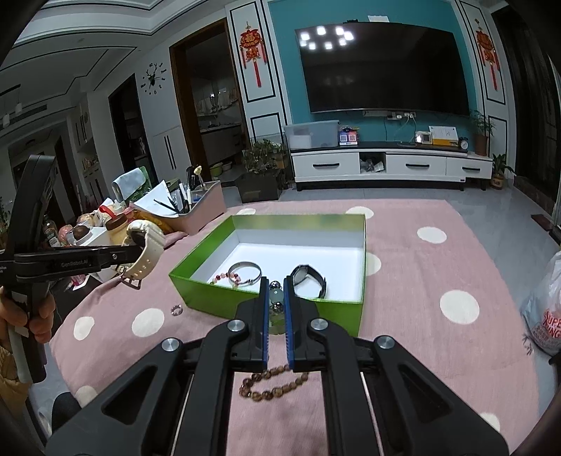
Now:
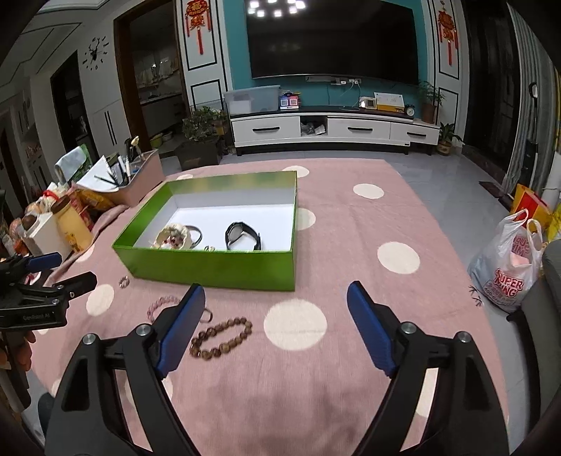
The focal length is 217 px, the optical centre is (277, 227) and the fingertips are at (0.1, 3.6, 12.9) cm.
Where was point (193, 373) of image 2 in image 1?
[239, 413]
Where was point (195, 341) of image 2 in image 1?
[247, 381]
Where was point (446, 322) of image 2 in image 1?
[497, 373]
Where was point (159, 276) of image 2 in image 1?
[215, 310]
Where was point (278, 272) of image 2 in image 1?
[345, 321]
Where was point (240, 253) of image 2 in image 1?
[308, 300]
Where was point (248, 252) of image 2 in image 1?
[317, 299]
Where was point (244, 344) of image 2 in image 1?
[299, 390]
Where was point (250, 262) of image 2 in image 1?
[318, 310]
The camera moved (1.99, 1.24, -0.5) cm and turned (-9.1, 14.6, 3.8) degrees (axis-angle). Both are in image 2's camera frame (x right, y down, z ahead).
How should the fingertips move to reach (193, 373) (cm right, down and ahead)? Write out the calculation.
Match in image 1: (239, 413)
Lens distortion: too large to triangulate
Depth by eye ≈ 18.7 cm
Right of the camera ≈ -9.4 cm
Down from the camera ≈ 16.3 cm
From the fingertips = (right, down, depth) - fingertips = (-9.4, 16.3, 18.7) - (0.1, 3.6, 12.9) = (-9.5, 12.7, 5.8) cm
Between the fingers? no
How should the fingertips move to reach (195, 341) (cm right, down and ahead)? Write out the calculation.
Match in image 1: (247, 381)
Lens distortion: too large to triangulate
Depth by eye ≈ 21.3 cm
Right of the camera ≈ -9.6 cm
Down from the camera ≈ 13.2 cm
From the fingertips = (right, down, depth) - fingertips = (-9.6, 13.2, 21.3) - (0.1, 3.6, 12.9) = (-9.7, 9.6, 8.4) cm
Between the fingers? no
